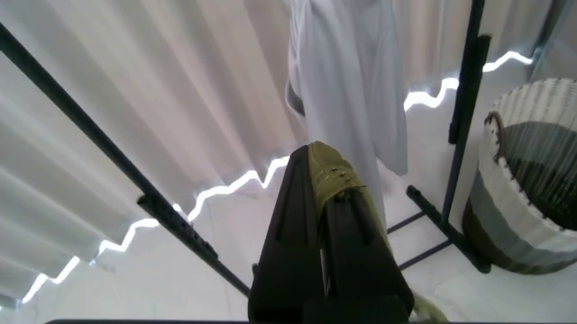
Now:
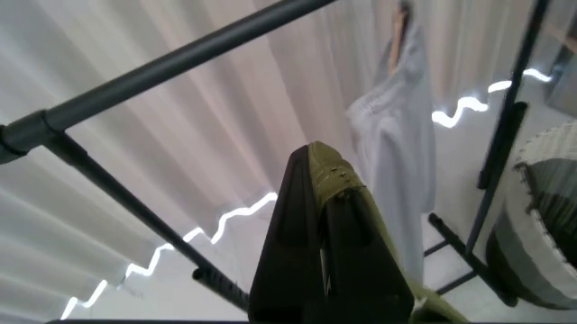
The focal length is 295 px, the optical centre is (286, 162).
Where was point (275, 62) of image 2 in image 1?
[250, 25]
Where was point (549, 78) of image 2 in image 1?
[530, 61]
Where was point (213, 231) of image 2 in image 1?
[189, 208]
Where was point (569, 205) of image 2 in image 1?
[544, 172]
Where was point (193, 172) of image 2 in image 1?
[168, 140]
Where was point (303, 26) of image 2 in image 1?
out of view
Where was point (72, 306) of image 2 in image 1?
[41, 282]
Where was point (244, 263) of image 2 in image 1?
[220, 237]
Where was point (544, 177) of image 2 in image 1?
[519, 141]
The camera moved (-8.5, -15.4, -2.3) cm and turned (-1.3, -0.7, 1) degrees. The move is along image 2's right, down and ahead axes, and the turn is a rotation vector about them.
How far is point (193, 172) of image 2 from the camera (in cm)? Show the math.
Same point in image 1: (168, 140)
Lens distortion: small
With the camera's turn undone = (168, 140) rotated by (1.3, 0.7, -1) degrees = (172, 135)
Parallax in y = 135 - 172 = -37 px
Pixels from centre = 135 - 162 = -27 px
Depth = (focal length × move down - pixels from centre × move ahead) / parallax = (295 × (-15.4) - (-27) × (-2.3)) / (-37) = (-4543 - 62.1) / (-37) = -4605.1 / (-37) = 124.5 cm
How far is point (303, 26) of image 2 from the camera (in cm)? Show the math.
Same point in image 1: out of view, so can't triangulate
Depth by eye ≈ 101.3 cm
